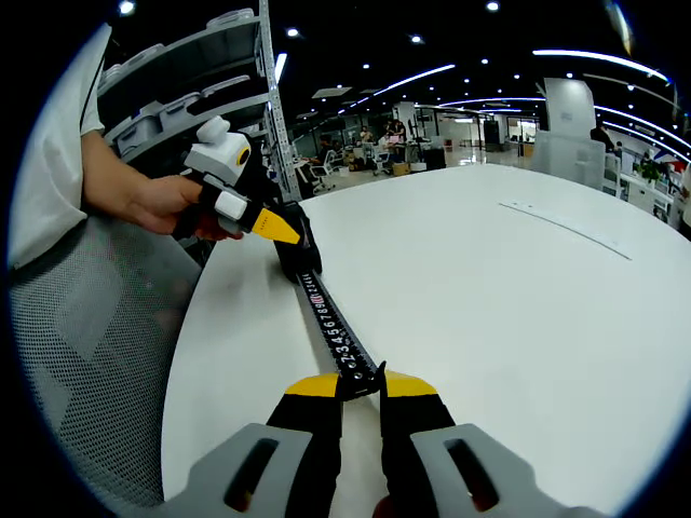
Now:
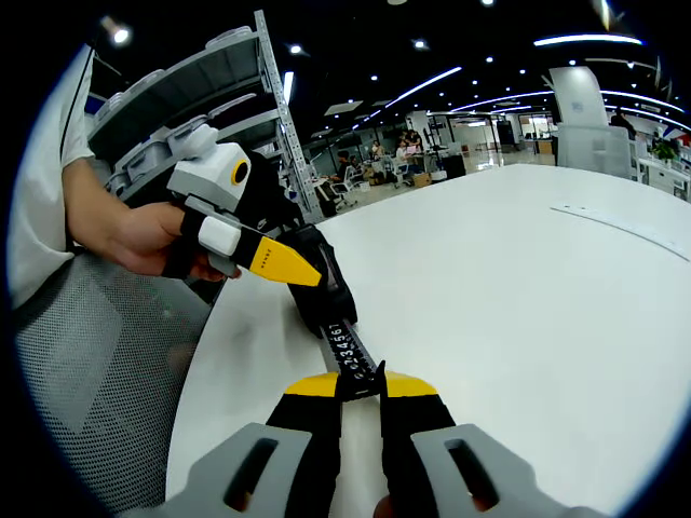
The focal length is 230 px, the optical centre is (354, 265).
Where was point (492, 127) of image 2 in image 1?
[479, 126]
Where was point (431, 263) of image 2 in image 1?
[384, 237]
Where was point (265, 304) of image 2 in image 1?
[250, 264]
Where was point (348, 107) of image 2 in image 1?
[336, 92]
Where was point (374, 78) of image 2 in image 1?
[366, 66]
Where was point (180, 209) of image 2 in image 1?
[197, 183]
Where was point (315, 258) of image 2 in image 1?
[297, 226]
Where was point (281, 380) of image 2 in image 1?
[265, 312]
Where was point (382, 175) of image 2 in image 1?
[362, 161]
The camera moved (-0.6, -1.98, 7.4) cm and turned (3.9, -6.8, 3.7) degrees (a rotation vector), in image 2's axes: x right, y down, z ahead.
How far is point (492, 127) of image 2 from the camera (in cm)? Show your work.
Match in image 1: (479, 126)
Lens distortion: too large to triangulate
Depth ~ 443.9 cm
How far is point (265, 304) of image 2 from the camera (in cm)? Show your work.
Match in image 1: (250, 264)
Lens distortion: too large to triangulate
Depth ~ 27.7 cm
